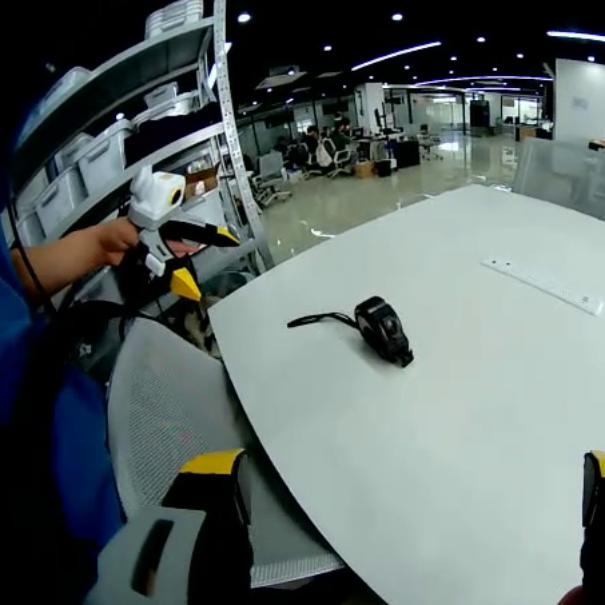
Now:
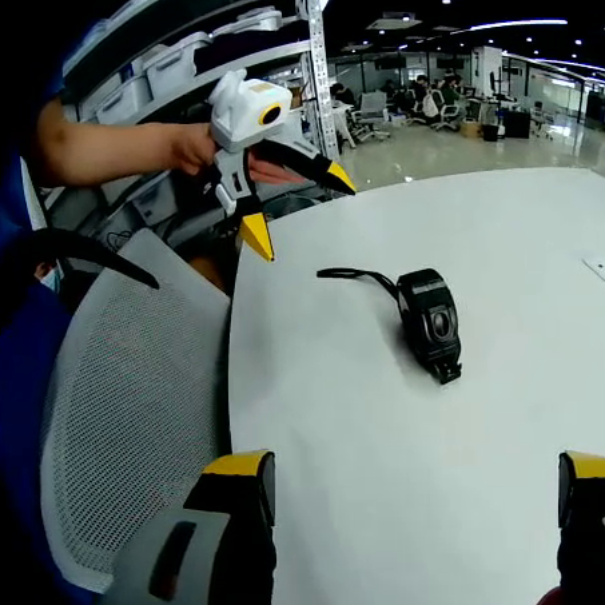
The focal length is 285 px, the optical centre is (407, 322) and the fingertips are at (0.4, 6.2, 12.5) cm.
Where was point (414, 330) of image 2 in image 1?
[375, 337]
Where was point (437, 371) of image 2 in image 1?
[397, 360]
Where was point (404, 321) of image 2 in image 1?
[365, 337]
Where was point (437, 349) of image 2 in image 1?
[392, 344]
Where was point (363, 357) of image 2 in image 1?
[342, 369]
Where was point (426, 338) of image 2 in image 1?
[384, 339]
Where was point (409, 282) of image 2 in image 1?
[364, 307]
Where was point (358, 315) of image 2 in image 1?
[329, 344]
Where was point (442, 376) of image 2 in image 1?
[402, 362]
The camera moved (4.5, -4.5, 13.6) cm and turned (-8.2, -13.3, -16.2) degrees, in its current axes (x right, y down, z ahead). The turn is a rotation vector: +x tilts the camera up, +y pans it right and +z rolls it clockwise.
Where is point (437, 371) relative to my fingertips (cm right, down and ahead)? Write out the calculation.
Same point in image 1: (397, 360)
Lens distortion: small
Corrected for the turn = (397, 360) rotated by (8.2, 13.3, 16.2) degrees = (458, 325)
Parallax in y = 325 - 371 = -46 px
Pixels from centre = 325 - 322 = 3 px
Depth = (focal length · move down - pixels from centre · move ahead) / parallax = (285 · (-4.5) - 3 · 13.6) / (-46) = (-1282.5 - 40.8) / (-46) = -1323.3 / (-46) = 28.8 cm
Right of the camera = (x - centre x) · depth / focal length = (437 - 407) · 28.8 / 285 = 3.0 cm
Down from the camera = (y - centre y) · depth / focal length = (371 - 322) · 28.8 / 285 = 5.0 cm
From the fingertips = (right, down, depth) - fingertips = (3.0, 5.0, 28.8) - (0.4, 6.2, 12.5) = (2.6, -1.2, 16.3) cm
Between the fingers? no
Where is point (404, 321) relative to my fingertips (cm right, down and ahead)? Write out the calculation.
Same point in image 1: (365, 337)
Lens distortion: small
Corrected for the turn = (365, 337) rotated by (8.2, 13.3, 16.2) degrees = (434, 294)
Parallax in x = 434 - 404 = 30 px
Pixels from centre = 434 - 407 = 27 px
Depth = (focal length · move right - pixels from centre · move ahead) / parallax = (285 · 4.5 - 27 · 13.6) / 30 = (1282.5 - 367.2) / 30 = 915.3 / 30 = 30.5 cm
Right of the camera = (x - centre x) · depth / focal length = (404 - 407) · 30.5 / 285 = -0.3 cm
Down from the camera = (y - centre y) · depth / focal length = (321 - 322) · 30.5 / 285 = -0.1 cm
From the fingertips = (right, down, depth) - fingertips = (-0.3, -0.1, 30.5) - (0.4, 6.2, 12.5) = (-0.7, -6.3, 18.0) cm
Between the fingers? no
